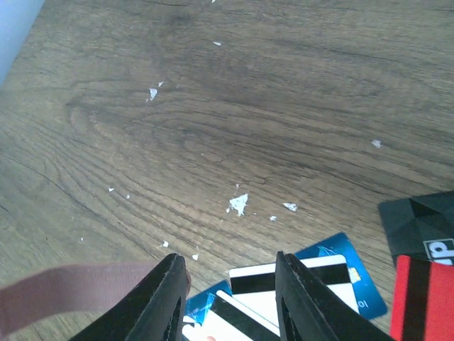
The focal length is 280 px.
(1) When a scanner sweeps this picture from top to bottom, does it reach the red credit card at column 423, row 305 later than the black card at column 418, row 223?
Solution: yes
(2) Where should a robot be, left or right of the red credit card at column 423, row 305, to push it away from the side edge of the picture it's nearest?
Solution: right
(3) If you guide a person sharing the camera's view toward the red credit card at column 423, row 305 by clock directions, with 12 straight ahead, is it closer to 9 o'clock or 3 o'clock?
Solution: 3 o'clock
